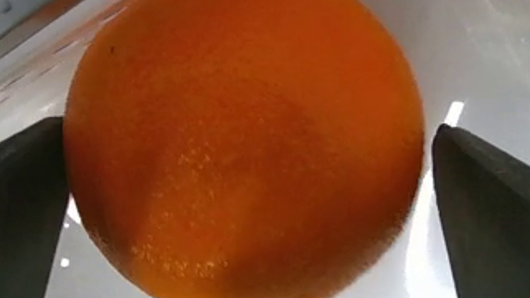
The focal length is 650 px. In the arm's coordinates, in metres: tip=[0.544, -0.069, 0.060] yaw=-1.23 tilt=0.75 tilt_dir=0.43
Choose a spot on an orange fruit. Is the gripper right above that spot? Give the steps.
Orange fruit: pixel (244, 125)
Going straight down, the gripper lands at: (251, 135)
Gap right in the image: about 0.002 m
Gap up in the image: about 0.011 m
Image right, in the arm's axes = (cos(yaw), sin(yaw)) = (cos(-1.23), sin(-1.23)) = (0.334, -0.942)
Image up, in the arm's axes = (-sin(yaw), cos(yaw)) = (0.942, 0.334)
Move = gap right * image right + gap up * image up = 0.002 * (0.334, -0.942) + 0.011 * (0.942, 0.334) = (0.011, 0.002) m
Target = tip + move = (0.544, -0.069) + (0.011, 0.002) = (0.555, -0.067) m
Distance to move = sqrt(0.011^2 + 0.002^2) = 0.011 m
Lined up (within 0.02 m)? 0.011 < 0.02, so yes
